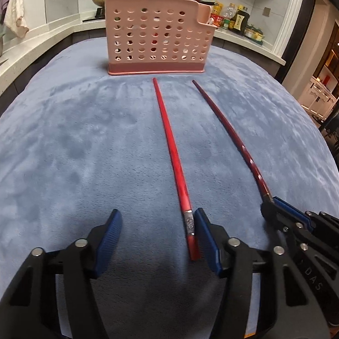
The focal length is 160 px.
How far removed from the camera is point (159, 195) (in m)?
0.131

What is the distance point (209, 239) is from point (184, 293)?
0.179 ft

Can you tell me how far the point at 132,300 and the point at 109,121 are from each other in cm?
17.1

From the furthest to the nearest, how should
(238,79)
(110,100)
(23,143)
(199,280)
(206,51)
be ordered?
(238,79)
(206,51)
(110,100)
(23,143)
(199,280)

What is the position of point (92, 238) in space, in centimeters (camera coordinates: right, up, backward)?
(-4.3, -3.9, -7.6)

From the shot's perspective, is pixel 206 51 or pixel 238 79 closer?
pixel 206 51

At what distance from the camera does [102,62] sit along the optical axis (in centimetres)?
25.2

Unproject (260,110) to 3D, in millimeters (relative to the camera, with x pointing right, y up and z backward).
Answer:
(158, 98, -228)

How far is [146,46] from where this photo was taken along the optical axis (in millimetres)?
195

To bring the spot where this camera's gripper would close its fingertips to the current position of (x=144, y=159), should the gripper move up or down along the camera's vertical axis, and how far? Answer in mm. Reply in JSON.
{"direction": "up", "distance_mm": 44}

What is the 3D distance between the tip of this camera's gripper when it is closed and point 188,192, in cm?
3.1

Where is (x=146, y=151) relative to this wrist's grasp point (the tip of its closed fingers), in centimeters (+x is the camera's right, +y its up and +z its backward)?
(-1.1, 5.1, -2.0)

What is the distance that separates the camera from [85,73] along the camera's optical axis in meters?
0.220

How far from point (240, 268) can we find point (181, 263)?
6.0 cm

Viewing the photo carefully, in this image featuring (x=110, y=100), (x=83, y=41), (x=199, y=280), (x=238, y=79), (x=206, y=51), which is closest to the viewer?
(x=199, y=280)

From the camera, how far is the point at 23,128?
134mm

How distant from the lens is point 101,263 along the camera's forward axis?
66 millimetres

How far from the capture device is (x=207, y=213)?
12.8cm

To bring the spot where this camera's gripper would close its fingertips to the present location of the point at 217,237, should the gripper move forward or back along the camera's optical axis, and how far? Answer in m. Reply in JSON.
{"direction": "back", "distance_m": 0.047}

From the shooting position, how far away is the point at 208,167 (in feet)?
0.496

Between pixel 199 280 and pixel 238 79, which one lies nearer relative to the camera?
pixel 199 280

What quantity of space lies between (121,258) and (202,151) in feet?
0.405

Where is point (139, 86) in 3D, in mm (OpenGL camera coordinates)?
(-40, 120, -206)

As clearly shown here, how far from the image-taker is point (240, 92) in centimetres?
24.4

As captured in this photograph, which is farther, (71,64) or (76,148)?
(71,64)

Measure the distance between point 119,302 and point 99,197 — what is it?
0.282ft

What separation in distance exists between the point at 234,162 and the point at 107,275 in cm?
15.7
